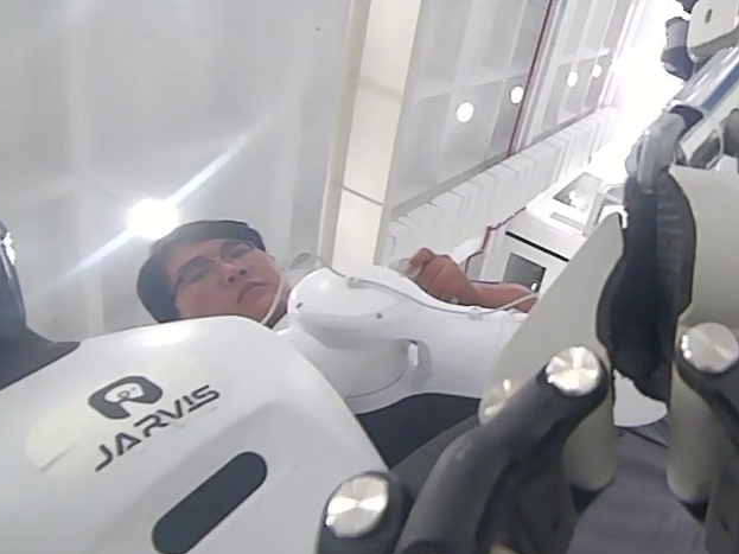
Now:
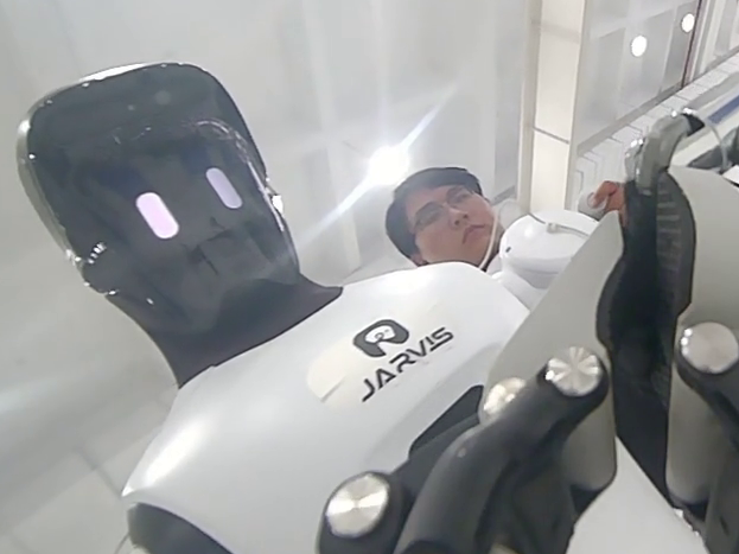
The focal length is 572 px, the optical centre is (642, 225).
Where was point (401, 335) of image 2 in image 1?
[152, 393]
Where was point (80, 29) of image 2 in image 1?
out of view
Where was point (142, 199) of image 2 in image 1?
out of view
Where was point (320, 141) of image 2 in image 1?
[71, 184]
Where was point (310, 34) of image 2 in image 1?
[74, 59]
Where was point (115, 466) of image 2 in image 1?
out of view
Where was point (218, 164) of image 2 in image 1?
out of view
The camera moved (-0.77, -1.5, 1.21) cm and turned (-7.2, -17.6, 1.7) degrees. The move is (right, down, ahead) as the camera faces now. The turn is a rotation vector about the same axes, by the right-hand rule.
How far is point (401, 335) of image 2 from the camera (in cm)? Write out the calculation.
Match in image 1: (152, 393)
Lens distortion: too large to triangulate
Depth by eye ≈ 38.8 cm
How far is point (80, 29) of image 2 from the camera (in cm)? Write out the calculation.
Match in image 1: out of view, so can't triangulate
Depth by eye ≈ 271.0 cm
